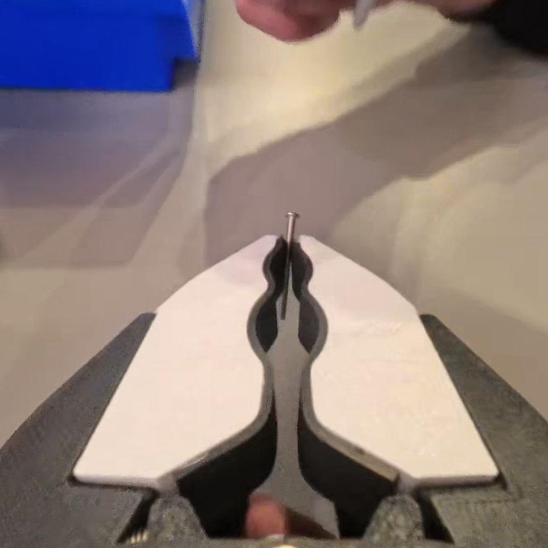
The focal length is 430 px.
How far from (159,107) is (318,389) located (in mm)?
234

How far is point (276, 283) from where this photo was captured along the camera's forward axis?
11.8 cm

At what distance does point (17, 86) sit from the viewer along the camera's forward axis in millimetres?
261

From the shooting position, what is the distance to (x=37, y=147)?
241mm

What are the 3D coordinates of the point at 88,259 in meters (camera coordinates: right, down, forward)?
(-0.088, -0.007, 0.208)

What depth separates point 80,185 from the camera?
230 millimetres

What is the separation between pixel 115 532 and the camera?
0.057 meters

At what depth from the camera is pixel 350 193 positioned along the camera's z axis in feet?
0.772

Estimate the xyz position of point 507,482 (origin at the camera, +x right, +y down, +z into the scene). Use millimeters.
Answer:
(34, 30, 62)

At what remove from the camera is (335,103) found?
0.272 metres

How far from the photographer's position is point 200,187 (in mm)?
232

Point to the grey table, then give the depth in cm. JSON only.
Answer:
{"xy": [498, 234], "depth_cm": 22.6}
